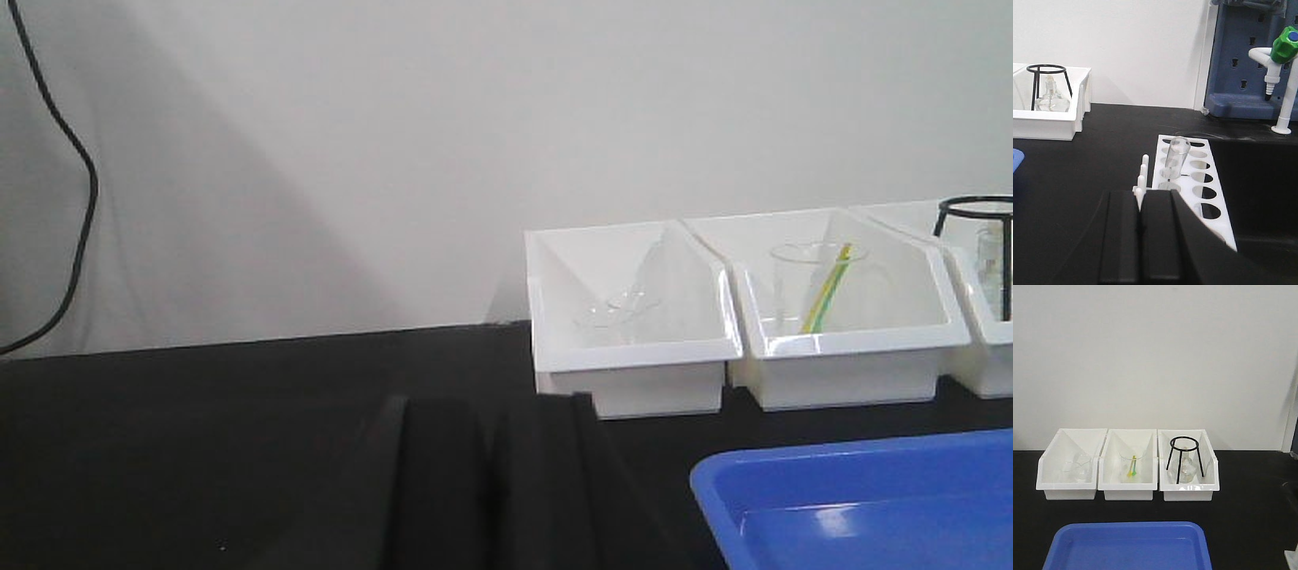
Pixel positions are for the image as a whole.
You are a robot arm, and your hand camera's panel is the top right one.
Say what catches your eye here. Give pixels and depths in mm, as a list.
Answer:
- blue pegboard (1252,75): 793 mm
- white rack (1201,178): 318 mm

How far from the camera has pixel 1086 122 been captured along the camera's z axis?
2.292ft

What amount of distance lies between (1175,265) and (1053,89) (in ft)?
2.02

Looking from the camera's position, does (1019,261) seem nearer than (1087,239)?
No

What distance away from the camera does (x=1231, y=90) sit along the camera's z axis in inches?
31.79

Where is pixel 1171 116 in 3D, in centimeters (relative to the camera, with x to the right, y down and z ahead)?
(4.3, -6.7, 77.6)

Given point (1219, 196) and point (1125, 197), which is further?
point (1219, 196)

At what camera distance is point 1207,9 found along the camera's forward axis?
74.5 cm

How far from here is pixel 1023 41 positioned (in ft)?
2.50

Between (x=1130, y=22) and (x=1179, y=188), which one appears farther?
(x=1130, y=22)

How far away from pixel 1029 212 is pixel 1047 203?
0.03 metres

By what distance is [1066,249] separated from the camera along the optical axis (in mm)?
335

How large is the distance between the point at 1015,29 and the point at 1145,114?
40.4cm

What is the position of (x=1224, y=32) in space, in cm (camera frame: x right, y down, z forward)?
(17.2, -27.5, 74.6)

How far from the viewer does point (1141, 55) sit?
791mm

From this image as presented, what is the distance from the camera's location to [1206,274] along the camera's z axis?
6.8 cm

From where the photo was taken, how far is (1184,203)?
10.5cm
